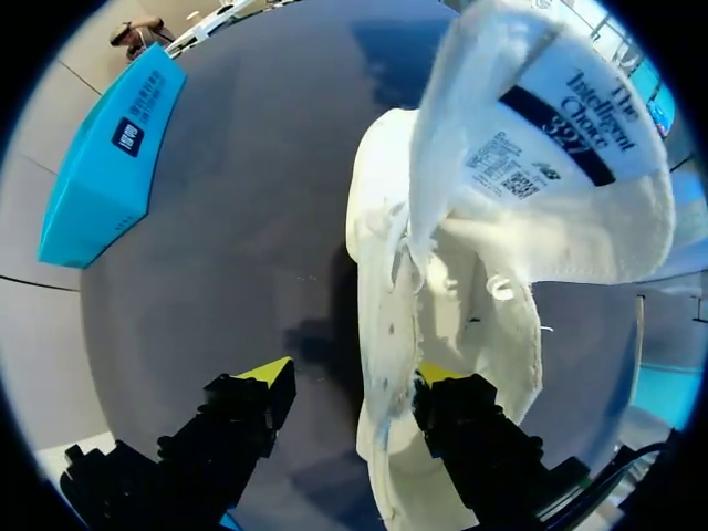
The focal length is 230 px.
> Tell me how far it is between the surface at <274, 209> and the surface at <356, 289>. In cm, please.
~10.1 cm
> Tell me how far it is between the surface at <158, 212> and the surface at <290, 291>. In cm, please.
~21.7 cm
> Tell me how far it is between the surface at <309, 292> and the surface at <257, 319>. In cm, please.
~5.2 cm
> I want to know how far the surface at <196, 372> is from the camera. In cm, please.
~18.3 cm
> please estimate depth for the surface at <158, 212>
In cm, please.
~21.4 cm
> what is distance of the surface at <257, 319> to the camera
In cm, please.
~18.4 cm
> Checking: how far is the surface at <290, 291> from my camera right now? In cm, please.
~18.4 cm
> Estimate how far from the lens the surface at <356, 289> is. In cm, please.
~18.0 cm
